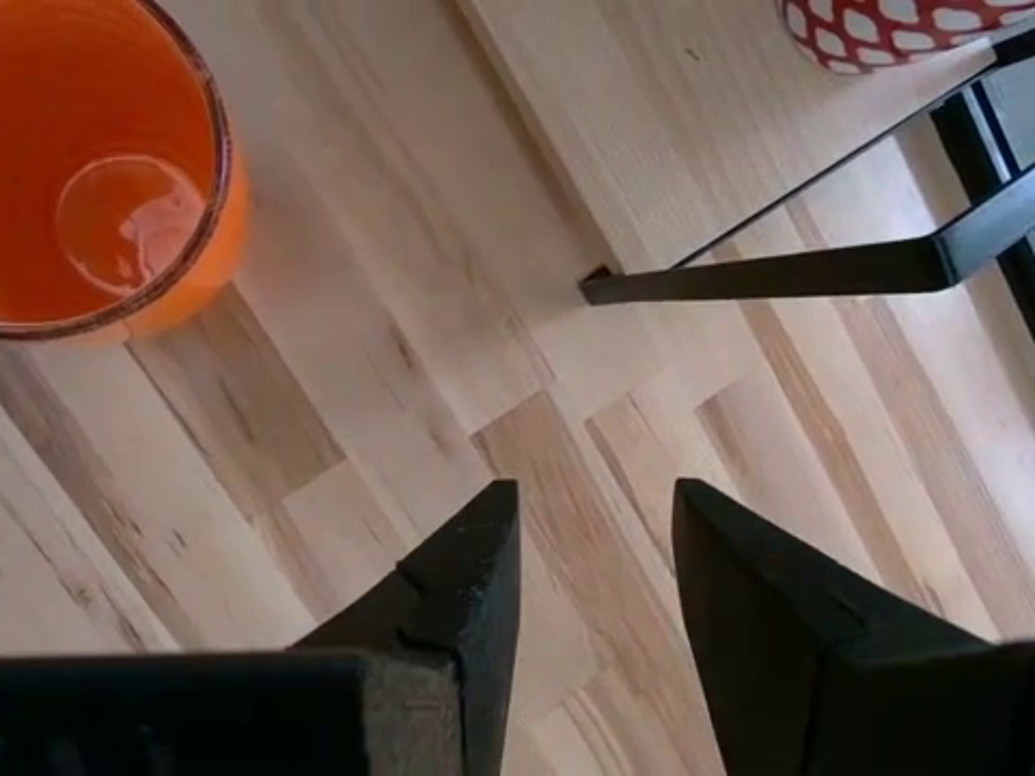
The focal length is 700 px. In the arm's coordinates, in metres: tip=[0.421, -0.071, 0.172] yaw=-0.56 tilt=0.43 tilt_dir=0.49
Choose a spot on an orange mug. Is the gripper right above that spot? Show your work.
Orange mug: pixel (44, 184)
Where the gripper would land: (467, 443)
Error right in the picture ≈ -0.144 m
Error up in the picture ≈ 0.088 m
Picture right, in the arm's axes = (cos(yaw), sin(yaw)) = (cos(-0.56), sin(-0.56)) = (0.847, -0.531)
Picture up, in the arm's axes = (-sin(yaw), cos(yaw)) = (0.531, 0.847)
Move = error right * picture right + error up * picture up = -0.144 * (0.847, -0.531) + 0.088 * (0.531, 0.847) = (-0.075, 0.151) m
Goal = tip + move = (0.421, -0.071) + (-0.075, 0.151) = (0.346, 0.080) m
Distance to move = sqrt((-0.075)^2 + 0.151^2) = 0.169 m
Lined up (within 0.02 m)? 0.169 >= 0.02, so no
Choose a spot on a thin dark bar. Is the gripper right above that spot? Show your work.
Thin dark bar: pixel (1027, 42)
Where the gripper would land: (467, 443)
Error right in the picture ≈ 0.223 m
Error up in the picture ≈ 0.164 m
Picture right, in the arm's axes = (cos(yaw), sin(yaw)) = (cos(-0.56), sin(-0.56)) = (0.847, -0.531)
Picture up, in the arm's axes = (-sin(yaw), cos(yaw)) = (0.531, 0.847)
Move = error right * picture right + error up * picture up = 0.223 * (0.847, -0.531) + 0.164 * (0.531, 0.847) = (0.276, 0.020) m
Goal = tip + move = (0.421, -0.071) + (0.276, 0.020) = (0.697, -0.051) m
Distance to move = sqrt(0.276^2 + 0.020^2) = 0.277 m
Lined up (within 0.02 m)? 0.277 >= 0.02, so no
